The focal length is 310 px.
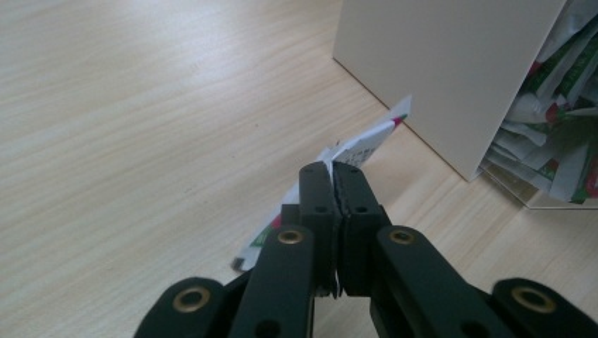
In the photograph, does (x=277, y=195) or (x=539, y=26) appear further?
(x=277, y=195)

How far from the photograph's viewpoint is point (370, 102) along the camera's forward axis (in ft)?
0.661

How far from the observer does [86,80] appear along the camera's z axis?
0.612 ft

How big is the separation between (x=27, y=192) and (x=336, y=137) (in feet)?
0.525

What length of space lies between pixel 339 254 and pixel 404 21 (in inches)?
5.27

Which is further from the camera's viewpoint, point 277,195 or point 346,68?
point 346,68

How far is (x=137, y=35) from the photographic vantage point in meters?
0.213

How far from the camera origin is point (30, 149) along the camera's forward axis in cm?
15.8

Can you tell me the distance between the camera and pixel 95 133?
0.168 metres

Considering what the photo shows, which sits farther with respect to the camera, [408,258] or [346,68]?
[346,68]

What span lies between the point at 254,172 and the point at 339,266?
0.091 m

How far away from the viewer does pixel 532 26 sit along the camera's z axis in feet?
0.378

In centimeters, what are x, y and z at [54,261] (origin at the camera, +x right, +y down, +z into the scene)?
(-10.6, 4.0, 13.1)

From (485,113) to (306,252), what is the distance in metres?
0.127

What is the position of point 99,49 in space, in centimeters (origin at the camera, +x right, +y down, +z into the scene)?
(-13.3, -7.9, 20.2)

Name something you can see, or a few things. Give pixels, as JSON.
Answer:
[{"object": "single sachet", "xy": [367, 145]}]

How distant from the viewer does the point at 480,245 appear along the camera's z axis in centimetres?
15.5

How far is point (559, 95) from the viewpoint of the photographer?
0.132 m
